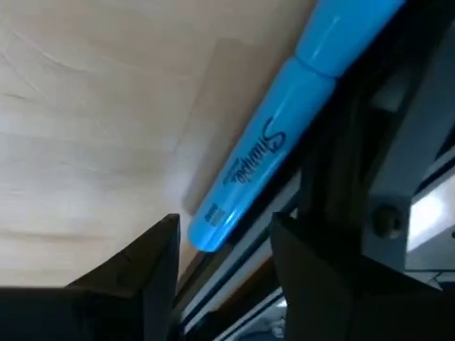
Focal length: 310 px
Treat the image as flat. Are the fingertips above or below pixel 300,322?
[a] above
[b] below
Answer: [a] above
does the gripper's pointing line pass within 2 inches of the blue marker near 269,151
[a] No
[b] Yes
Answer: [b] Yes
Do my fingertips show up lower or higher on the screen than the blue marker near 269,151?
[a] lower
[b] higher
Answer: [a] lower
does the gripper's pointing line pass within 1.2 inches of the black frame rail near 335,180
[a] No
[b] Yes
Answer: [a] No
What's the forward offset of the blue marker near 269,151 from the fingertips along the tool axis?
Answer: 17 millimetres
